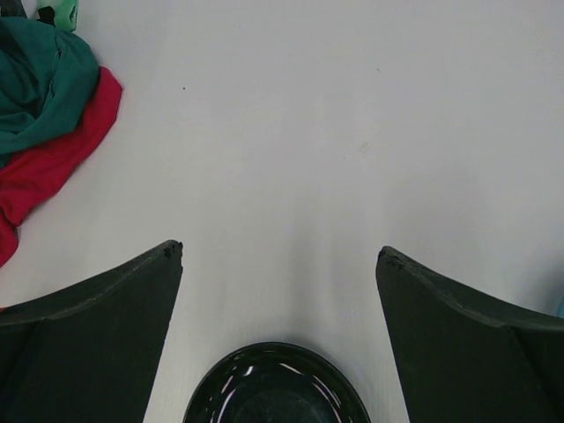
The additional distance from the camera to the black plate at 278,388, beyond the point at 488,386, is 193 mm.
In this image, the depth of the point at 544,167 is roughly 273 mm.
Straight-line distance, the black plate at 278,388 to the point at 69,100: 378 mm.
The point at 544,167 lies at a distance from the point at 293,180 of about 206 mm.
